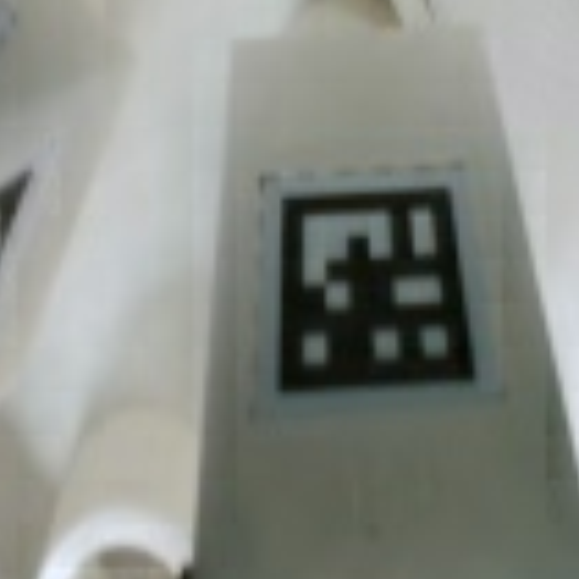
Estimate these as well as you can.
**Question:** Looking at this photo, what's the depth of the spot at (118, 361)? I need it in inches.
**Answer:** Maybe 6.4 in.

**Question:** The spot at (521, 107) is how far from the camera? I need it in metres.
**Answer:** The camera is 0.128 m from the spot at (521, 107).

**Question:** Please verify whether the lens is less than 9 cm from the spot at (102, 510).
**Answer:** no

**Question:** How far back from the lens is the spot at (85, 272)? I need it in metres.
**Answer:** The camera is 0.160 m from the spot at (85, 272).

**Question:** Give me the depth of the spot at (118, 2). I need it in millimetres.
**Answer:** It's 148 mm away.

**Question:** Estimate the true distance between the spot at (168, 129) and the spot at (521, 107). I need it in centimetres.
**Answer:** 6.1 cm or so.

